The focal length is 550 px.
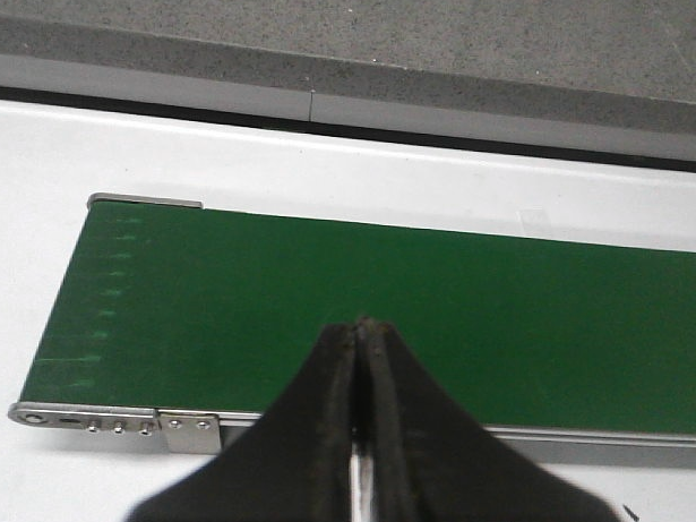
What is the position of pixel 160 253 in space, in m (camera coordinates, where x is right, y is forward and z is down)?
(-0.129, 0.383, -0.006)

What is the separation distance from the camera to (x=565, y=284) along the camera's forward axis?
1.351 feet

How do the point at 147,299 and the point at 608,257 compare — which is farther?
the point at 608,257

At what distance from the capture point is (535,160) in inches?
23.08

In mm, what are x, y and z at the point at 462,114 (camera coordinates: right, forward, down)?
(114, 547, -145)

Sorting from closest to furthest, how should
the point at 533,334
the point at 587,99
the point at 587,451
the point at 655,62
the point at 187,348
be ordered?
the point at 187,348
the point at 533,334
the point at 587,451
the point at 587,99
the point at 655,62

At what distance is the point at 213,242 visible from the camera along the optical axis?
39.3 centimetres

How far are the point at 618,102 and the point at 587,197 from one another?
9.7 centimetres

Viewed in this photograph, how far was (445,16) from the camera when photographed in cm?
54.5

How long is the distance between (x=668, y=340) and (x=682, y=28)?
398 millimetres

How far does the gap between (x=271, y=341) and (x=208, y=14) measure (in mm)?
315

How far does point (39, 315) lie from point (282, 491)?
1.374ft

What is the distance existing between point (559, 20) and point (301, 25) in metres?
0.27

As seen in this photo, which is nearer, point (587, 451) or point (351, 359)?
point (351, 359)

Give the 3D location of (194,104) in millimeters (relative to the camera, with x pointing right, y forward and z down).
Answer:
(-153, 547, -155)

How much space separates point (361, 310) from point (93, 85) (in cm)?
35.3

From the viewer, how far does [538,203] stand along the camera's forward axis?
0.55 meters

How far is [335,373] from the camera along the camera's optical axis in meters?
0.10

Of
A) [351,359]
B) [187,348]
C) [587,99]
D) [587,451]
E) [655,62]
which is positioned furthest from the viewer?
[655,62]

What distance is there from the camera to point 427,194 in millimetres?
540

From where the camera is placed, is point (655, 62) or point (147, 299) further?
point (655, 62)

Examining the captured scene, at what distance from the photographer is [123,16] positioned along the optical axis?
1.555 feet

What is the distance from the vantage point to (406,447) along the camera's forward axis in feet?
0.23
